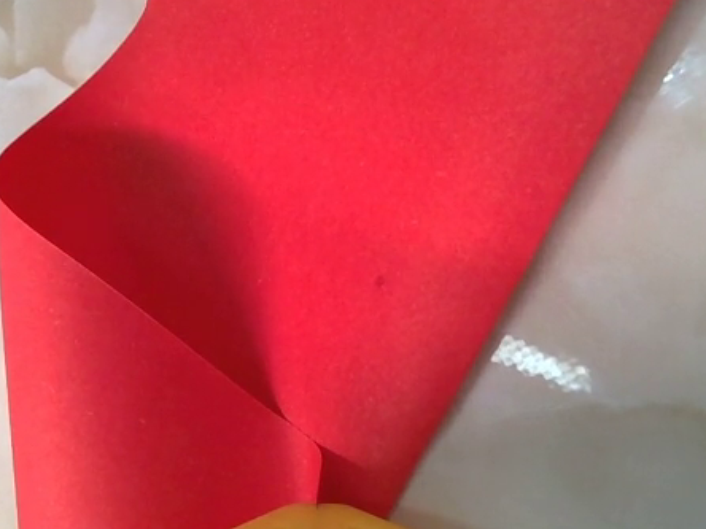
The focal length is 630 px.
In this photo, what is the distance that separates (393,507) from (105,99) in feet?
0.313

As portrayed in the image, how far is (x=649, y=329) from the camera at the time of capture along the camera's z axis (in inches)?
3.12

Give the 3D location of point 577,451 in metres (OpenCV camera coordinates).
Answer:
(0.029, 0.024, 0.080)

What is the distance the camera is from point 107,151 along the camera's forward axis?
12.2 centimetres

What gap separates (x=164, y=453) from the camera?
10.5 cm

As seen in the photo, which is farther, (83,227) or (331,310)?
(83,227)

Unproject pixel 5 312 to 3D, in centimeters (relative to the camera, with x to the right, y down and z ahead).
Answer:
(-7.4, 1.0, 12.8)

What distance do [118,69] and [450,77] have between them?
0.070 meters

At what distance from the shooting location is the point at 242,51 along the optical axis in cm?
11.2

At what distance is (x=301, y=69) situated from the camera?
10.6 centimetres

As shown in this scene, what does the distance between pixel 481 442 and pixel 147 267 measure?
67 millimetres

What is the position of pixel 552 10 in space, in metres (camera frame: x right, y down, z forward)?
(0.027, -0.035, 0.089)

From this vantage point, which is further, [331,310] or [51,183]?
[51,183]

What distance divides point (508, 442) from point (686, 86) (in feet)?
0.168

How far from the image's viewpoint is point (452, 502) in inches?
3.37

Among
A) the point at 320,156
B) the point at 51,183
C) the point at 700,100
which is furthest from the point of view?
the point at 51,183

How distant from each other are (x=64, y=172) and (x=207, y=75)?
0.037 meters

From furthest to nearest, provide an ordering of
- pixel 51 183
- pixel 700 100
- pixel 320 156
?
pixel 51 183
pixel 320 156
pixel 700 100

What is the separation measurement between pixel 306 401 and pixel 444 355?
2.3 centimetres

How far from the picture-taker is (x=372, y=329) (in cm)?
9.4

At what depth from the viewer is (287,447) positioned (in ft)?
0.321

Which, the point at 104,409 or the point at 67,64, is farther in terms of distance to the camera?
the point at 67,64

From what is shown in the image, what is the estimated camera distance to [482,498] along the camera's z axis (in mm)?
84
